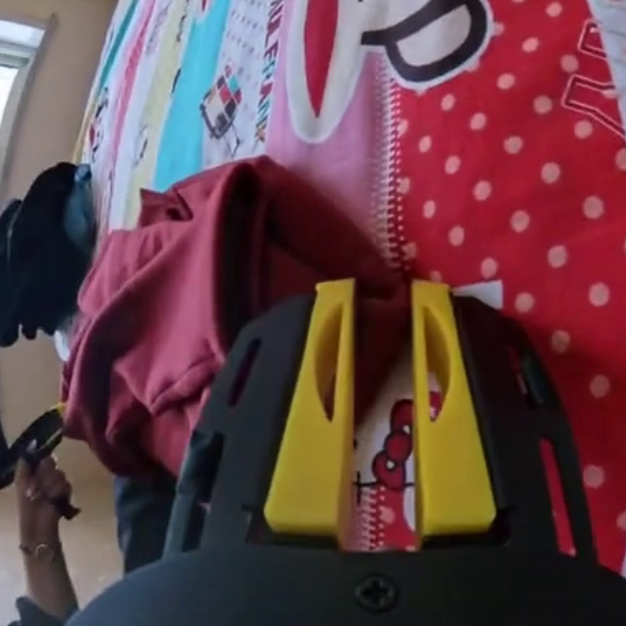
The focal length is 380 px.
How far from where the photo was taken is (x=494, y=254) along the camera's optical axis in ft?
0.420

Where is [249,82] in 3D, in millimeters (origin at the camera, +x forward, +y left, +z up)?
(294, 60, 194)

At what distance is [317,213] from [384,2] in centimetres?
13.4

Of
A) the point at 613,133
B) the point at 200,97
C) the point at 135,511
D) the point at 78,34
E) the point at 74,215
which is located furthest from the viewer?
the point at 78,34

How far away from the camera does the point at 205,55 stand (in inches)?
14.78

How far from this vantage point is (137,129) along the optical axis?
0.528 meters

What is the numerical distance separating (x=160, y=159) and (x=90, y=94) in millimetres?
963

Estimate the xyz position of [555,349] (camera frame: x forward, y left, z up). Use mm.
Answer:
(111, -80, -13)

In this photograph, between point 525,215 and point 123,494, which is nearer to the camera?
point 525,215

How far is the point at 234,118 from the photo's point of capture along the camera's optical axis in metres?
0.306

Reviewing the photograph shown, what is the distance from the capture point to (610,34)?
3.62 inches

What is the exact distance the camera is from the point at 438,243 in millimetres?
145

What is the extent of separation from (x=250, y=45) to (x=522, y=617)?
0.395m

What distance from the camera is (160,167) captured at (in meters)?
0.422

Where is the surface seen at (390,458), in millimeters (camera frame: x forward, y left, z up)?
(156, -32, -63)

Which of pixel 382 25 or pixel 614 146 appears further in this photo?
pixel 382 25

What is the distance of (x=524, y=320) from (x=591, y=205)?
0.047m

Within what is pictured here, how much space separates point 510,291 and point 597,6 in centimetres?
12.5

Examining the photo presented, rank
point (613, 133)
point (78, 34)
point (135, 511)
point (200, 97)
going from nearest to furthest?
point (613, 133) → point (200, 97) → point (135, 511) → point (78, 34)

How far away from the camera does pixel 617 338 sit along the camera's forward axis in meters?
0.096

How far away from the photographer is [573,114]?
10.6 centimetres

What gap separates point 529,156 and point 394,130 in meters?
0.069

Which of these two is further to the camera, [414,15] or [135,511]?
[135,511]
